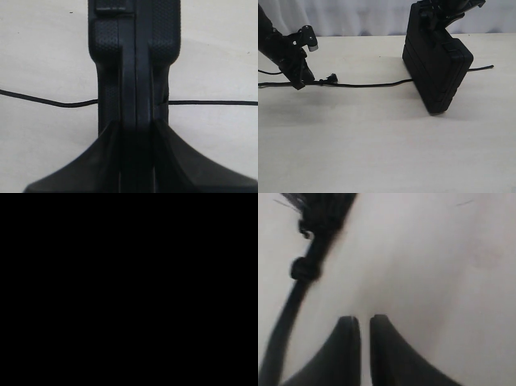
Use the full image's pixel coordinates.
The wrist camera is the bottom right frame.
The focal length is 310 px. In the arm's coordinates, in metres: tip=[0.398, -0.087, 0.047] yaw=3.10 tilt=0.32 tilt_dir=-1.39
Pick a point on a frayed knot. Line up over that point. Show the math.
Frayed knot: at (316, 200)
Going straight down, the gripper lands at: (374, 309)
Error right in the picture ~ -0.038 m
Error up in the picture ~ 0.074 m
Picture right, in the arm's axes = (cos(yaw), sin(yaw)) = (cos(3.10), sin(3.10)) = (-0.999, 0.042)
Picture up, in the arm's axes = (-sin(yaw), cos(yaw)) = (-0.042, -0.999)
Move = error right * picture right + error up * picture up = -0.038 * (-0.999, 0.042) + 0.074 * (-0.042, -0.999) = (0.035, -0.076) m
New position = tip + move = (0.398, -0.087) + (0.035, -0.076) = (0.433, -0.163) m
Distance to move = sqrt(0.035**2 + (-0.076)**2) = 0.084 m
Already lined up (within 0.02 m)? 0.084 >= 0.02, so no
